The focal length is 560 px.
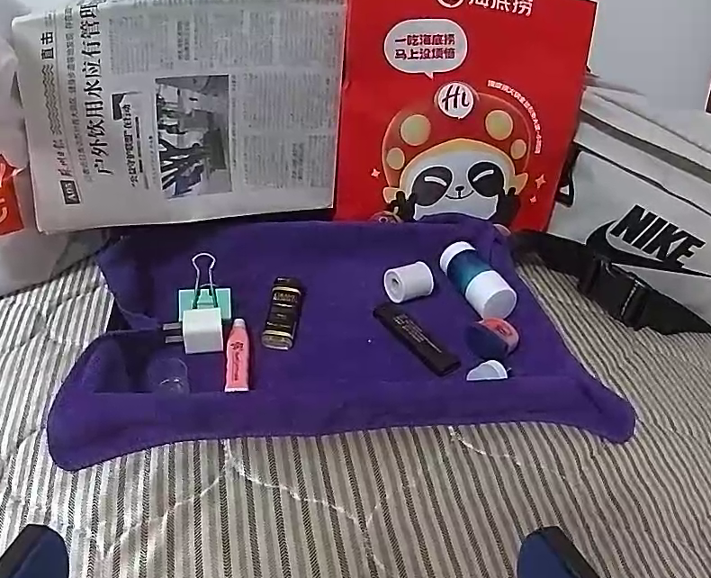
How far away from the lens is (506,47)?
17.74 inches

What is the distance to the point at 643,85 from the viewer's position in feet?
2.001

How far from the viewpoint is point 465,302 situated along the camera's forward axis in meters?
0.475

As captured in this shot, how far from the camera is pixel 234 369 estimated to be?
36.5 cm

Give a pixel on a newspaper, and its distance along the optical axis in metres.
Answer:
(182,105), 0.426 metres

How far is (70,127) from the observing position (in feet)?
1.241

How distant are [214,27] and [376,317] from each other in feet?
0.885

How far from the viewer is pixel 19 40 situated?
352mm

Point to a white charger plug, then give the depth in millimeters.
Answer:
(200, 330), 378 millimeters

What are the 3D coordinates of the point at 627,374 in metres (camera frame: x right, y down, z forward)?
(0.236, 0.065, 0.433)

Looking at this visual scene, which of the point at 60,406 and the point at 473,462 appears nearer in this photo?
the point at 60,406

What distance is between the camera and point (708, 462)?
0.359 metres

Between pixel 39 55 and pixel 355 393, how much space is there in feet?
1.177

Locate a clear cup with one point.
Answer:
(168, 373)

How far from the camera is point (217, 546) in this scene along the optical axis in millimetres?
275

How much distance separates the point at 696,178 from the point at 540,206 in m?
0.169

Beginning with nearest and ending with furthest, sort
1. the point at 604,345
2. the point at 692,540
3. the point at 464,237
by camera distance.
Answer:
the point at 692,540 → the point at 604,345 → the point at 464,237

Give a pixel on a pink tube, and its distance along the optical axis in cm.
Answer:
(238, 357), 37.5 cm

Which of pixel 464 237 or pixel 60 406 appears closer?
pixel 60 406

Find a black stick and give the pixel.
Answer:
[416, 337]

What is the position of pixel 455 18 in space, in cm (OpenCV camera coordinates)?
(9.0, -23.3, 42.9)

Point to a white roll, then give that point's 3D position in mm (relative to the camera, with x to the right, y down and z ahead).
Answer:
[409, 283], at (44, -5, 455)
